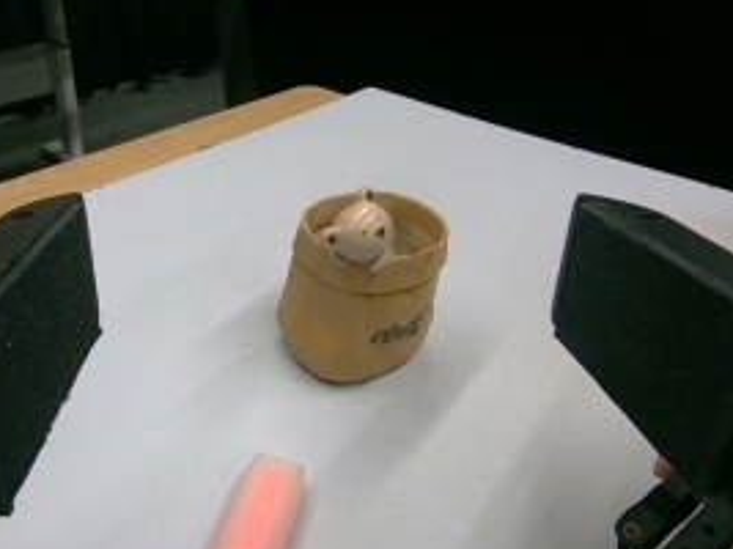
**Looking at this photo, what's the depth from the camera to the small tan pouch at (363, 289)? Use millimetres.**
286 millimetres

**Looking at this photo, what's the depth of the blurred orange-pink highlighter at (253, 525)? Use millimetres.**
231 millimetres

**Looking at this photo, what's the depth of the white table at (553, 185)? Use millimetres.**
562 millimetres

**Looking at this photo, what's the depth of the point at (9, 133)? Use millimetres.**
1983 millimetres

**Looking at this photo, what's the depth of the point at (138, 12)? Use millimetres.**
2312 millimetres

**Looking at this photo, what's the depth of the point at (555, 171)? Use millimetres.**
586 millimetres

